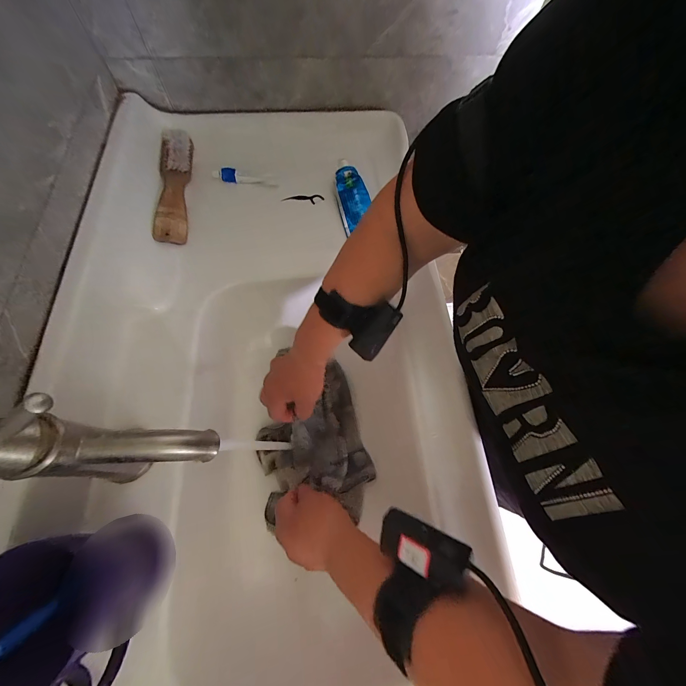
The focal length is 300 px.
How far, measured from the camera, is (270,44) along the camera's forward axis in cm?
42.3

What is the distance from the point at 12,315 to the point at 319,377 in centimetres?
31.2

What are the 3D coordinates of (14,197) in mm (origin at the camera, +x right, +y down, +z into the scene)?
(-316, -140, 284)

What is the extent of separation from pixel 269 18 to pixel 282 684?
78.2cm

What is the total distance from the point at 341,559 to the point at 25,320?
38.3 cm

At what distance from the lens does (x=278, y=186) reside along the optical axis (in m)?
0.502

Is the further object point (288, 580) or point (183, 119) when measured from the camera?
point (183, 119)

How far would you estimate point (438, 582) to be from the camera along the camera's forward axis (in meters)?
0.221

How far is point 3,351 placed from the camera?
0.903ft

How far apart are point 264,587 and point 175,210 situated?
0.547m

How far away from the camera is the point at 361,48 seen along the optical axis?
45.5 centimetres

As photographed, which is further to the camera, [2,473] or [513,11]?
[513,11]

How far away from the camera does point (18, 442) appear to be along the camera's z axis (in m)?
0.205

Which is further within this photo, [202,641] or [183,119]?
[183,119]

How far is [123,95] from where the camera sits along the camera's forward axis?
43.5cm

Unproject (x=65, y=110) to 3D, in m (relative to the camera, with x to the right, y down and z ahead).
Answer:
(-0.328, -0.275, 0.349)

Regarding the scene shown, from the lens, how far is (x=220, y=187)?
1.637 feet

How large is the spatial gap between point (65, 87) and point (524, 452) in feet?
2.000

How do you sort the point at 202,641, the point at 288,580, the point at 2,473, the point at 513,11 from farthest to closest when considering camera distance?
the point at 513,11
the point at 288,580
the point at 202,641
the point at 2,473

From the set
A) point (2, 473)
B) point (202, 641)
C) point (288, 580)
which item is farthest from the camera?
point (288, 580)

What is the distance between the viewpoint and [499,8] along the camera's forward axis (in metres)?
0.437

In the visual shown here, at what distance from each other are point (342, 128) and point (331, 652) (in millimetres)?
743

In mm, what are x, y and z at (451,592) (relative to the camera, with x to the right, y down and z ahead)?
(79, 183, 217)
